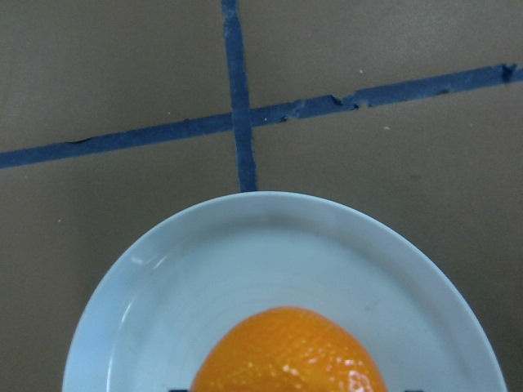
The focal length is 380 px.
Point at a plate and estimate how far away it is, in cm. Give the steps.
Pixel: (244, 253)
Opposite edges: (95, 291), (458, 291)
Size in pixels = 458 - 95 = 363 px
Physical size ≈ 16.0 cm
Depth = focal length × physical size / size in pixels = 380 × 16.0 / 363 = 16.7 cm
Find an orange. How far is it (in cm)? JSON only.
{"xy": [286, 353], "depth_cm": 13.4}
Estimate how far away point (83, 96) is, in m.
0.220
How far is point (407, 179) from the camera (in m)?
0.176
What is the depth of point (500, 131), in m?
0.171
